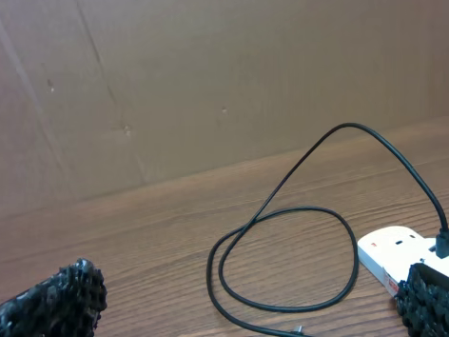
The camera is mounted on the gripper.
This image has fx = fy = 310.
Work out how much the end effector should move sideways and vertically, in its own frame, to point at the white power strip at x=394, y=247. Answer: 13.8 cm right, 13.5 cm down
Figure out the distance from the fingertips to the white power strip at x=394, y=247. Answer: approx. 26.2 cm
